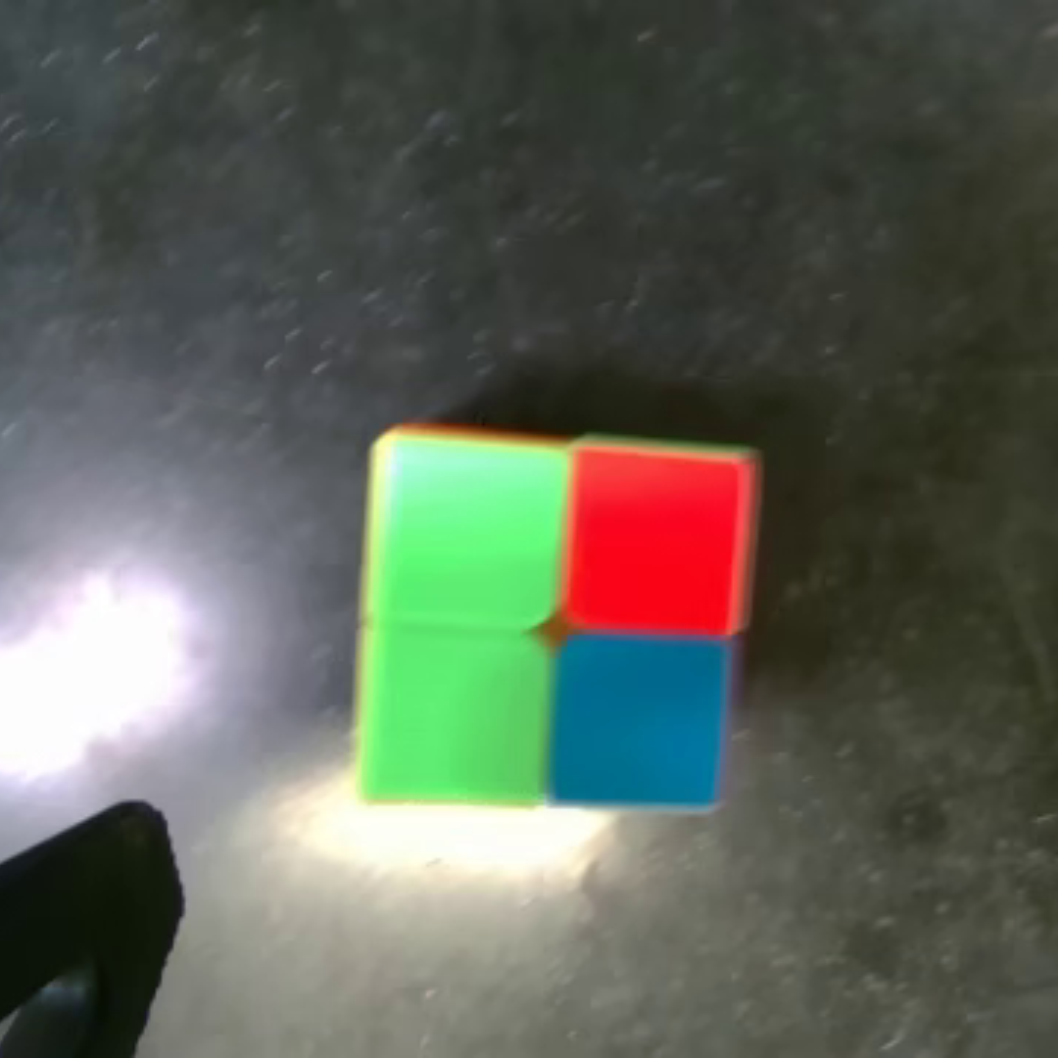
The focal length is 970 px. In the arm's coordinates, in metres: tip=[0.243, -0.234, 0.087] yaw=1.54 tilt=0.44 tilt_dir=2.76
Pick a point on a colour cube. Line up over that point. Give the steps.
Colour cube: at (556, 548)
Going straight down, the gripper lands at: (600, 745)
Error right in the image ≈ -0.007 m
Error up in the image ≈ 0.027 m
Image right, in the arm's axes = (cos(yaw), sin(yaw)) = (cos(1.54), sin(1.54)) = (0.031, 1.000)
Image up, in the arm's axes = (-sin(yaw), cos(yaw)) = (-1.000, 0.031)
Move = error right * image right + error up * image up = -0.007 * (0.031, 1.000) + 0.027 * (-1.000, 0.031) = (-0.027, -0.006) m
Target = tip + move = (0.243, -0.234) + (-0.027, -0.006) = (0.216, -0.240) m
Distance to move = sqrt((-0.027)^2 + (-0.006)^2) = 0.028 m
Lined up to begin with (within 0.02 m)? 0.028 >= 0.02, so no
